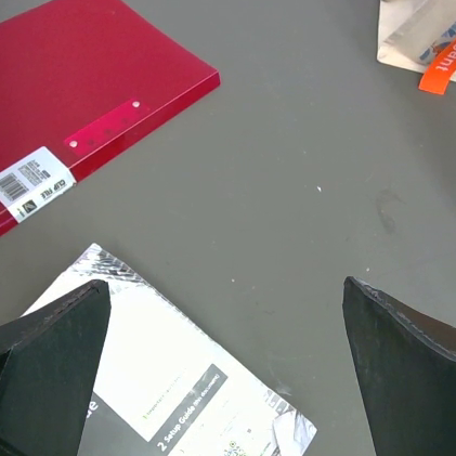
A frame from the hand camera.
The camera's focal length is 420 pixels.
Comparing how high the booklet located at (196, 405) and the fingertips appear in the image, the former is lower.
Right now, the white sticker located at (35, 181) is 34 cm from the gripper tips.
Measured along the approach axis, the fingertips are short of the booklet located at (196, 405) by 4 cm.
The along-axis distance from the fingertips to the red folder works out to 32 cm.
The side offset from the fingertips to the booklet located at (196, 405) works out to 2 cm left.
